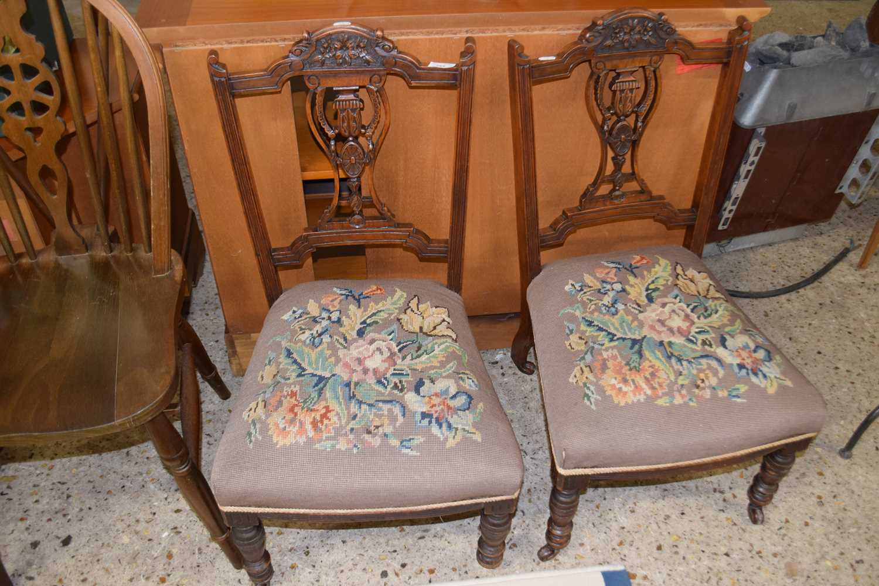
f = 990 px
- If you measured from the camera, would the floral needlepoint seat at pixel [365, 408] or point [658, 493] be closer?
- The floral needlepoint seat at pixel [365, 408] is the nearer one.
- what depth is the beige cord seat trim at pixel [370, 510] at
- Somewhere near 152 centimetres.
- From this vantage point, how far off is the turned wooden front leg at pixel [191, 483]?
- I'd estimate 161 centimetres.
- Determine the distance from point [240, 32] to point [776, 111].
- It comes to 118 centimetres.
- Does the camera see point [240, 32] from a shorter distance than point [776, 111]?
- Yes.
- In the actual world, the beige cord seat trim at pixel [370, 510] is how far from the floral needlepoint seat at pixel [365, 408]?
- Straight line: 16 centimetres.
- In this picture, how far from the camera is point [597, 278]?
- Looks like 176 centimetres.
